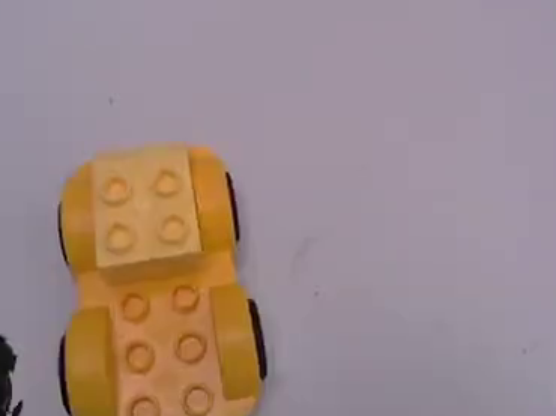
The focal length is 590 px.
Query: Does reaching the toy car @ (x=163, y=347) mean moving the hand left or right?
A: left B: right
Result: A
